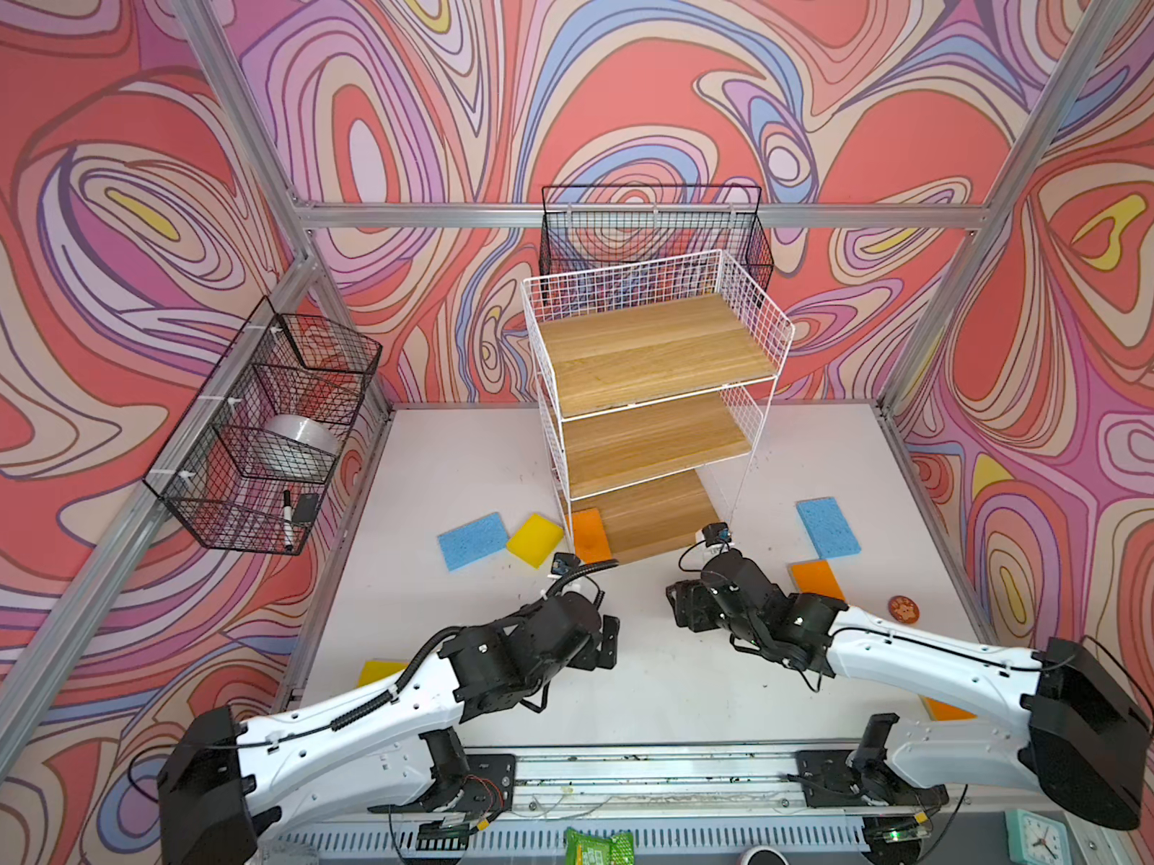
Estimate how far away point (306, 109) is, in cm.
81.0
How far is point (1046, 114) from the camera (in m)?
0.804
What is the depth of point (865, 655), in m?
0.535
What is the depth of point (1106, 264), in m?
0.725
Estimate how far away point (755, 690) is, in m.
0.837
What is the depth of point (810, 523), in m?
1.020
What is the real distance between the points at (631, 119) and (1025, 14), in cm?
57.0
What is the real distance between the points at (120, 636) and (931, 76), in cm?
131.2
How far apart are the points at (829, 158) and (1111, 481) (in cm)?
64.3
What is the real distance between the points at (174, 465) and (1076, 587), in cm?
122.1
